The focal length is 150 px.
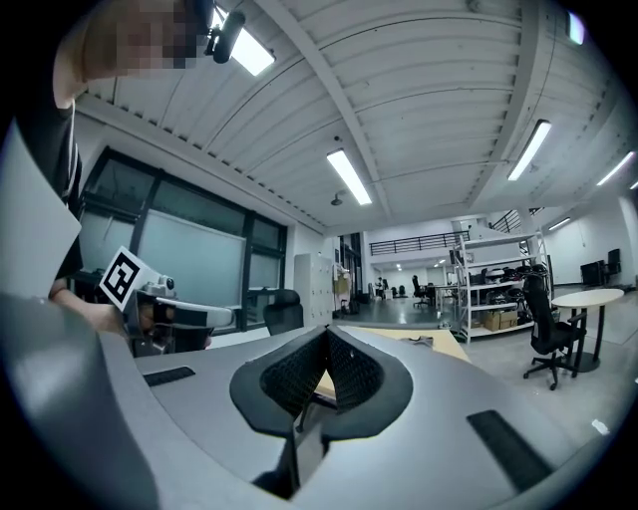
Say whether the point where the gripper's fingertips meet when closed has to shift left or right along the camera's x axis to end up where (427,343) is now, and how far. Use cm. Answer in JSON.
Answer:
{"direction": "right", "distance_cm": 64.9}

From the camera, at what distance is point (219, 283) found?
2.11 metres

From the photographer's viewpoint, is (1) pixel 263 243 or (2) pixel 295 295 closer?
(2) pixel 295 295

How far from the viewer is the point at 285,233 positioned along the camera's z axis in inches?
135.28

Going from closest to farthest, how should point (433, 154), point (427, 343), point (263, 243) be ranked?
point (427, 343), point (433, 154), point (263, 243)

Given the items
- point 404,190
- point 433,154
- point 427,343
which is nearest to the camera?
point 427,343

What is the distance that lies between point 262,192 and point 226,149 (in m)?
0.98

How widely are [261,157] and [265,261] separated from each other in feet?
6.32

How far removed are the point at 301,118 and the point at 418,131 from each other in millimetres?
1368

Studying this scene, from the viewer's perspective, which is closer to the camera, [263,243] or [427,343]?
[427,343]

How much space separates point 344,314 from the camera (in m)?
4.41

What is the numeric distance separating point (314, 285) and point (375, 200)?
2130 mm

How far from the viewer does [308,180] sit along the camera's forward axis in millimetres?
2370

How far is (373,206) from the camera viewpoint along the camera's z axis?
10.493 feet

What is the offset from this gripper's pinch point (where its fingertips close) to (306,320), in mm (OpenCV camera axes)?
(-381, 1208, 2614)

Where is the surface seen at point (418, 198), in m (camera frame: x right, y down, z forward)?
(1.911, -1.165, 2.777)

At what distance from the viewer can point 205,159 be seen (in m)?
1.55

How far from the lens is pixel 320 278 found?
10.288 ft

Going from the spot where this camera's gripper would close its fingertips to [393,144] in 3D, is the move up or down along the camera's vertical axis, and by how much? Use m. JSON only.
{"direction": "up", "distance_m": 1.460}

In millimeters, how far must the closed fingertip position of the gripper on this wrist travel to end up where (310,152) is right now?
2205

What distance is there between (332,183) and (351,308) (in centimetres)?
368.6

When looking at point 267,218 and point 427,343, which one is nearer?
point 427,343

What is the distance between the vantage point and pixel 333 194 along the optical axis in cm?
278.9

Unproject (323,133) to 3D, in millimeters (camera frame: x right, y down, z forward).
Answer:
(-41, -1418, 1498)

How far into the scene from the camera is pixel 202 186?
185.7 centimetres

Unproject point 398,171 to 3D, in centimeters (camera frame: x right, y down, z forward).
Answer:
(112.8, -130.6, 208.4)

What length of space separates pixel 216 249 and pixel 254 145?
166.2 cm
